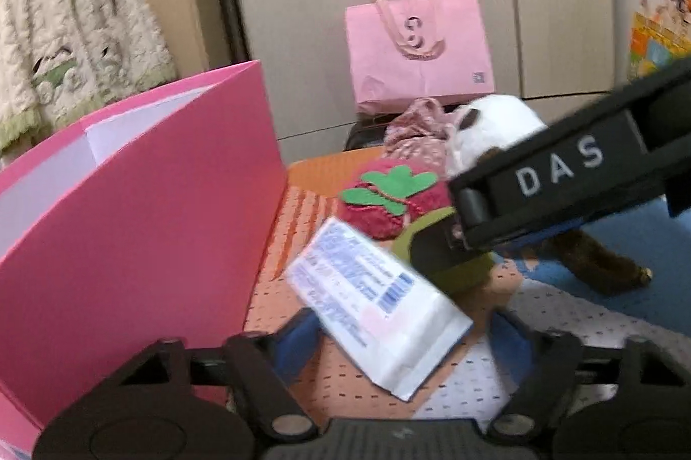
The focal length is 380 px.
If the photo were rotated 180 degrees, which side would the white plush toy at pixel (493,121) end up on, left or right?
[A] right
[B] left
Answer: B
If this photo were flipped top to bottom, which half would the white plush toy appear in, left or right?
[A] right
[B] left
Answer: A
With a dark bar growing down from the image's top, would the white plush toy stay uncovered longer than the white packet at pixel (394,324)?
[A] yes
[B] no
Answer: B
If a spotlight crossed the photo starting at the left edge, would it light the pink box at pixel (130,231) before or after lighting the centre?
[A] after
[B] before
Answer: B
